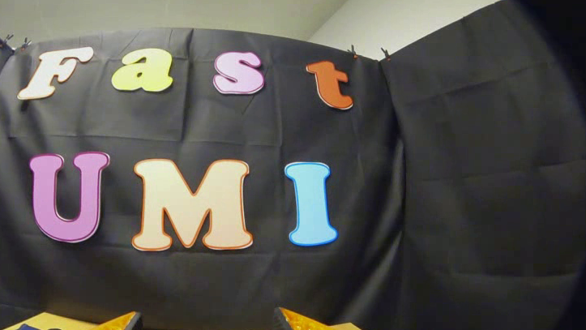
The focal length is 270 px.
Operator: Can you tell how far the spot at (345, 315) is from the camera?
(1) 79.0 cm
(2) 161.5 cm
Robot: (1) 79.0 cm
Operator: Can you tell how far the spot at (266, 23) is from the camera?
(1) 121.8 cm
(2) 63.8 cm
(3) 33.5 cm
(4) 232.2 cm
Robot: (4) 232.2 cm
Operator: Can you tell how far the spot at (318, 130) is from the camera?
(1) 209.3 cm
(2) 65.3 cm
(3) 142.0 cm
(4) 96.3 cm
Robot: (4) 96.3 cm
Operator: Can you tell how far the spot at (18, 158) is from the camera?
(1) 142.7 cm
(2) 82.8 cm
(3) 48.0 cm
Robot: (3) 48.0 cm
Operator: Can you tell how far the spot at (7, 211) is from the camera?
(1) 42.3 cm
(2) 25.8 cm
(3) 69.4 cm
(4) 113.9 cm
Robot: (1) 42.3 cm
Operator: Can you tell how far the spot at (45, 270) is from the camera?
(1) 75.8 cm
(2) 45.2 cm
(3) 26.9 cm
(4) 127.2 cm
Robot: (2) 45.2 cm
